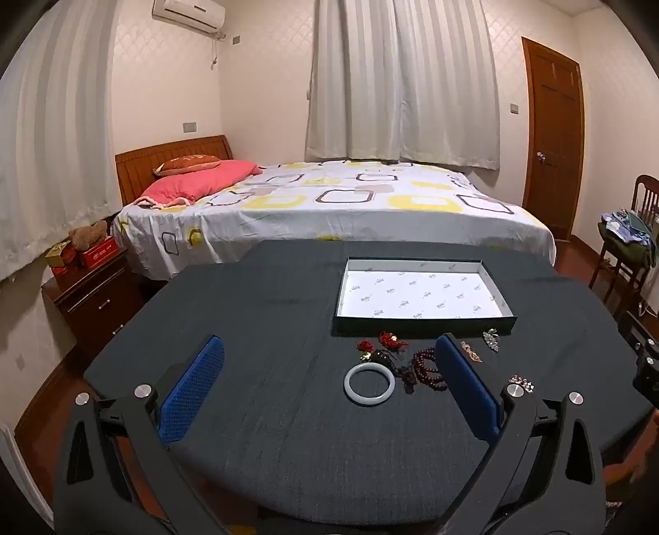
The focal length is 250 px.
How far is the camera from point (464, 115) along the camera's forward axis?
1.583 m

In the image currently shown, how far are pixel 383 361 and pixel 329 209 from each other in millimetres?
579

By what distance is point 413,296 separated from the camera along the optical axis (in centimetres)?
48.4

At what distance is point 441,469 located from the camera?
195mm

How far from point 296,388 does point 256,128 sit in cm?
233.2

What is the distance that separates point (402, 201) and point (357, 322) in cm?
58.7

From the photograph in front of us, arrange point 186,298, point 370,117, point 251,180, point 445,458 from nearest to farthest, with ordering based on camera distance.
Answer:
1. point 445,458
2. point 186,298
3. point 251,180
4. point 370,117

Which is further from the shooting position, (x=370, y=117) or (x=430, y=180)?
(x=370, y=117)

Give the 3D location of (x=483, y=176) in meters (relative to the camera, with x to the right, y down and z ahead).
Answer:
(1.348, -0.786, 1.840)

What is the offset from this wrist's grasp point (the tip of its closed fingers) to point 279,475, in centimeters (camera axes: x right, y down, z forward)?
(-5.5, 19.6, 7.5)

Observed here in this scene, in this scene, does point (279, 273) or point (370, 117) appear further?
point (370, 117)

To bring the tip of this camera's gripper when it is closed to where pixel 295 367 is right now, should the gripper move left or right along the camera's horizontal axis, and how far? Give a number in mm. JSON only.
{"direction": "left", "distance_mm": 51}

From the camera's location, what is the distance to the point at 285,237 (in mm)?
850

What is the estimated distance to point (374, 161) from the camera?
77.66 inches

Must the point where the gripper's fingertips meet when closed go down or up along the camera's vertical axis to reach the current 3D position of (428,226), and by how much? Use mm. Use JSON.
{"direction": "up", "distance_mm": 159}

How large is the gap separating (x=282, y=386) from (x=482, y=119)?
2278 mm

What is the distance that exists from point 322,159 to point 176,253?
4.911 ft

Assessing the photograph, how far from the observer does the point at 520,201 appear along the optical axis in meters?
1.862

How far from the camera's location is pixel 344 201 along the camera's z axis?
2.910ft

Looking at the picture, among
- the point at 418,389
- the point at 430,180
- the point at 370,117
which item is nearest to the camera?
the point at 418,389

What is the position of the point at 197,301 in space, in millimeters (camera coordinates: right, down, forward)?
(-294, 77, 505)

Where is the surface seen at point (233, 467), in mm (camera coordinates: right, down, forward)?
(-111, 233, 208)

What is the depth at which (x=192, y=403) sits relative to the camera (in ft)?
0.246

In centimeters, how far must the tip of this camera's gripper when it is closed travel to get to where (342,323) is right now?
27.8

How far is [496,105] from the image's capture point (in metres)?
1.468

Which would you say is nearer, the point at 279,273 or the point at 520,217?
the point at 279,273

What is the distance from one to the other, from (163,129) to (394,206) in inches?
69.45
